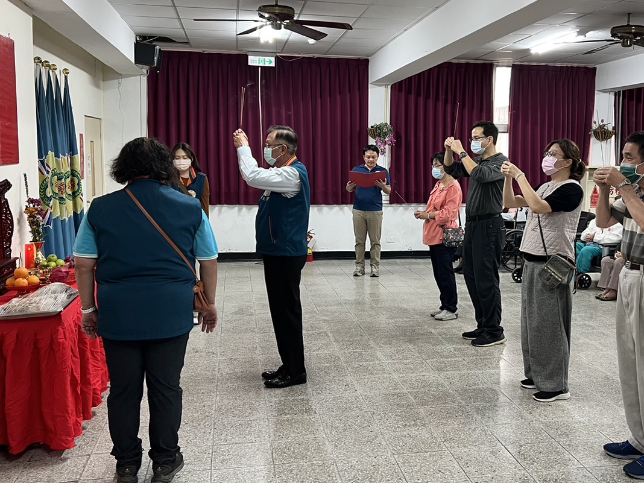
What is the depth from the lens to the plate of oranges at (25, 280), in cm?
323.6
